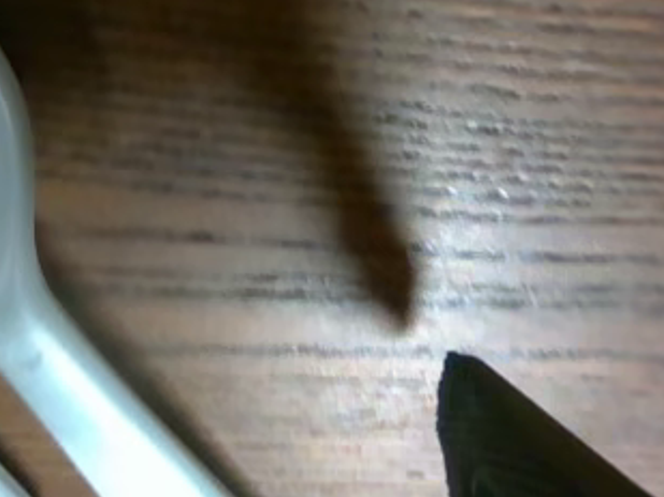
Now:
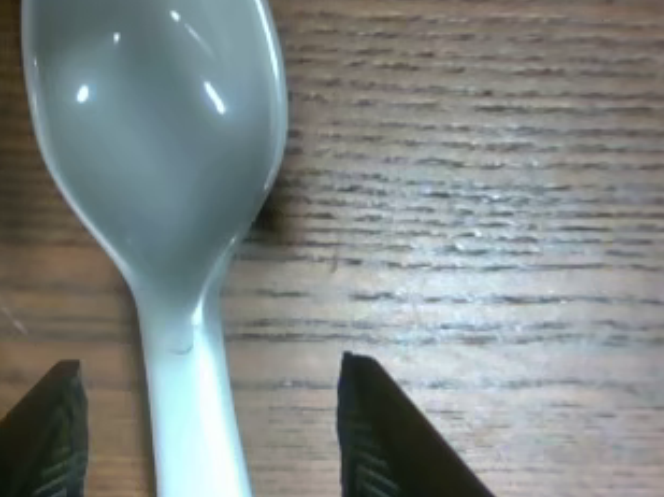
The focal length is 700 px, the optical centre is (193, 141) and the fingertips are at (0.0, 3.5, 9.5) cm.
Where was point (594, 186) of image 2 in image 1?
[660, 126]
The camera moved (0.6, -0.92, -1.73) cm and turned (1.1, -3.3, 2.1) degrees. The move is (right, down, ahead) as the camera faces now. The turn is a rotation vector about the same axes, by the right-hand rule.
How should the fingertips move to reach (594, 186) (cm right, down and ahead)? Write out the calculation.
Same point in image 1: (660, 126)
Lens distortion: small
Corrected for the turn = (660, 126) rotated by (-1.1, 3.3, -2.1) degrees = (720, 121)
Parallax in x = 720 − 594 = 126 px
Pixels from centre = 720 − 193 = 527 px
Depth = (focal length × move right − pixels from centre × move ahead) ÷ parallax = (700 × 0.6 − 527 × (-1.73)) ÷ 126 = (420 − (-911.71)) ÷ 126 = 1331.71 ÷ 126 = 10.6 cm
Right of the camera = (x − centre x) × depth ÷ focal length = (594 − 193) × 10.6 ÷ 700 = 6.1 cm
Down from the camera = (y − centre y) × depth ÷ focal length = (186 − 141) × 10.6 ÷ 700 = 0.7 cm
From the fingertips = (right, down, depth) − fingertips = (6.1, 0.7, 10.6) − (0.0, 3.5, 9.5) = (6.1, -2.8, 1.1) cm
Is that point where the fingertips would close? no
